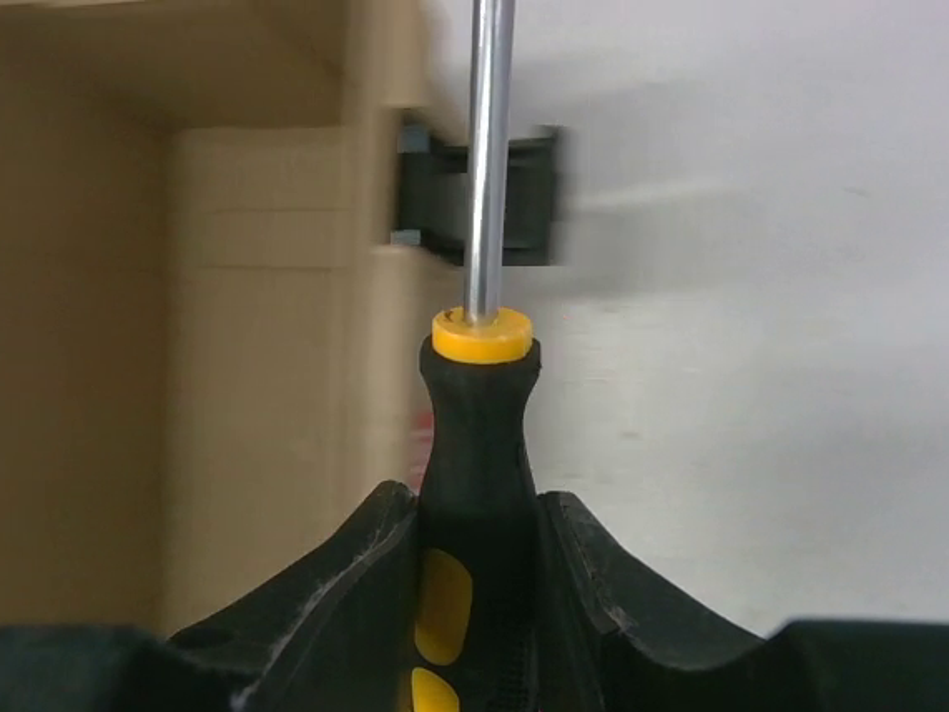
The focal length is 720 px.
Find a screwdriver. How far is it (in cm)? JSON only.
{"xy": [479, 356], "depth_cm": 11.8}
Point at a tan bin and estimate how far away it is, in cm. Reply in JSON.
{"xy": [112, 315], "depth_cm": 42.6}
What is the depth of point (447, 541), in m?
0.126
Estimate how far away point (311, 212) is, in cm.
44.8
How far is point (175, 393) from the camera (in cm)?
47.6
